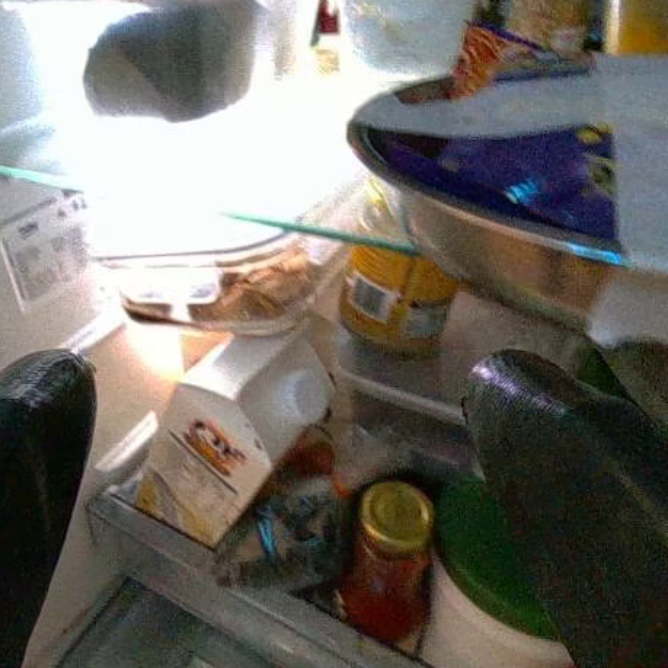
1. Robot gripper fingers open to 20 mm: is the gold lid at 398,514 narrow enough to fit between them?
a: Yes b: No
b: No
2. Along the camera's axes, how far is it from the gold lid at 398,514 to the green lid at 485,568 in each of left/right, up/down and forward/back?
a: left by 39 mm, up by 22 mm, back by 15 mm b: right by 39 mm, up by 22 mm, back by 15 mm c: left by 39 mm, down by 22 mm, back by 15 mm d: right by 39 mm, down by 22 mm, back by 15 mm
d: right by 39 mm, down by 22 mm, back by 15 mm
